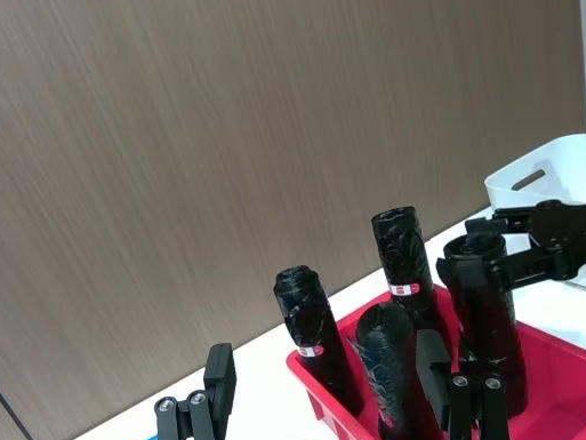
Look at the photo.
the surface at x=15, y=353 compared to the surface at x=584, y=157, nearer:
The surface at x=15, y=353
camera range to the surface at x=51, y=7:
17.6 inches
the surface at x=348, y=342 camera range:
18.4 inches
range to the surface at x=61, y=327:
20.4 inches
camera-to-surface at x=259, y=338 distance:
24.6 inches
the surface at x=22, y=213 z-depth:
18.8 inches
